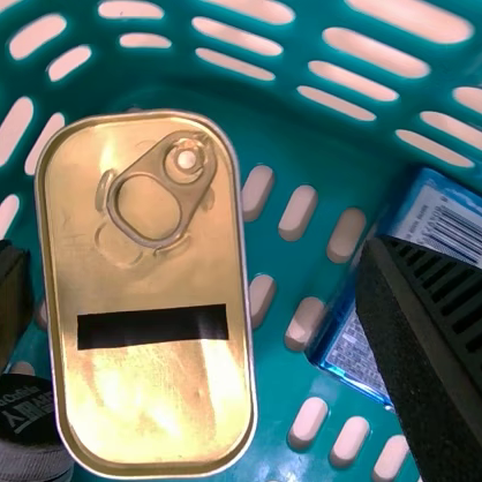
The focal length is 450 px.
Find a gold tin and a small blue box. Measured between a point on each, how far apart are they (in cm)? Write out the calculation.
Gold tin: pixel (140, 208), depth: about 12.5 cm
Small blue box: pixel (439, 216), depth: about 14.8 cm
Difference across the image: about 9.5 cm
Depth difference = 14.8 - 12.5 = 2.3 cm
Straight-line distance = sqrt(difference across the image^2 + depth difference^2) = sqrt(9.5^2 + 2.3^2) = 9.8 cm
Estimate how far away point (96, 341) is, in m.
0.13
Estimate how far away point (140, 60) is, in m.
0.15
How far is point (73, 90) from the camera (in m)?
0.15
